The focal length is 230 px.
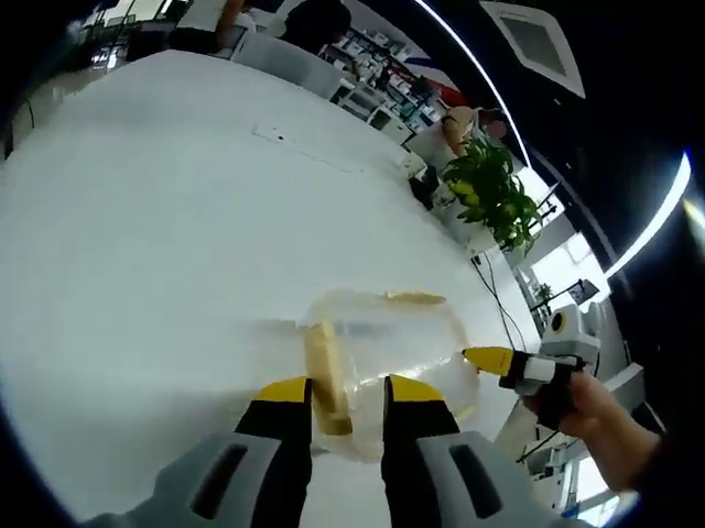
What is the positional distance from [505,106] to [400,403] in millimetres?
6044

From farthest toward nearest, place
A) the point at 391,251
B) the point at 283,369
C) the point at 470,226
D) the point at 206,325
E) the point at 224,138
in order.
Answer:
the point at 470,226 → the point at 391,251 → the point at 224,138 → the point at 283,369 → the point at 206,325

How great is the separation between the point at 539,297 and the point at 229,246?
4317mm

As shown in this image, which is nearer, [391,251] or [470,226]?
[391,251]

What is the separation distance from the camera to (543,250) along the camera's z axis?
3.747m

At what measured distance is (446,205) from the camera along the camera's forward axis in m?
0.714

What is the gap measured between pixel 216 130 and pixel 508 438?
3.258 meters

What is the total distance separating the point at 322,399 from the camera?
107 mm

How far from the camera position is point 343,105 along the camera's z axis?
249.3 centimetres

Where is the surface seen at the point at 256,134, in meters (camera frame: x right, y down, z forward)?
(-0.150, -0.222, 0.307)

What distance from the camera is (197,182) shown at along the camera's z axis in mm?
195

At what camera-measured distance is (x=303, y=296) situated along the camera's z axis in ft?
0.701

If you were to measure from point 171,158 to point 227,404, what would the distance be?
0.254 meters

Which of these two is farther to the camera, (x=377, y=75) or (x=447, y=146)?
(x=377, y=75)

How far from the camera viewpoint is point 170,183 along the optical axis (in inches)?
6.72

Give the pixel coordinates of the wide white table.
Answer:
(131, 220)

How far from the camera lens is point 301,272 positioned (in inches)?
8.93

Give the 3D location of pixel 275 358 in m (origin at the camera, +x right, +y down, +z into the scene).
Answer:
(-0.056, 0.066, 0.164)
